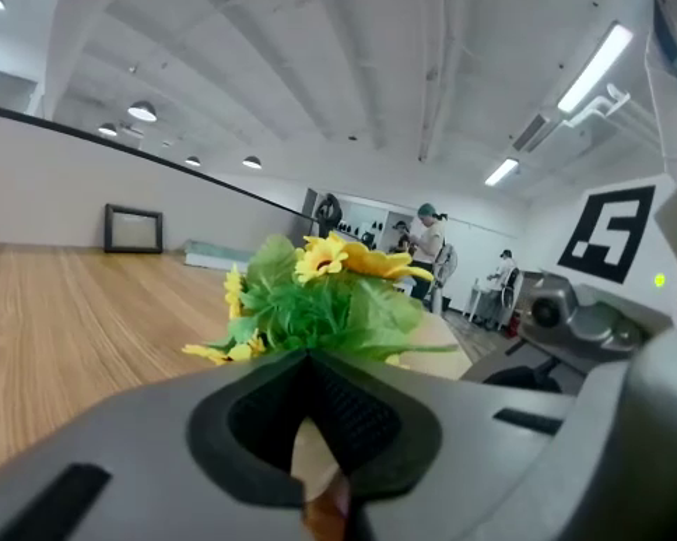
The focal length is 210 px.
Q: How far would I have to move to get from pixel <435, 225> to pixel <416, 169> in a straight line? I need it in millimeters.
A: 3757
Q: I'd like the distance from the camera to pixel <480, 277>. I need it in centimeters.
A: 485.9
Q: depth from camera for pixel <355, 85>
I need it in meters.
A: 2.743
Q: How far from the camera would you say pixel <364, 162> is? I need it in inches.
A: 203.7
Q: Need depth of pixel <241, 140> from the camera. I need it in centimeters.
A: 500.6
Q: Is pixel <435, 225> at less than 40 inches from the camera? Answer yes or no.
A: no
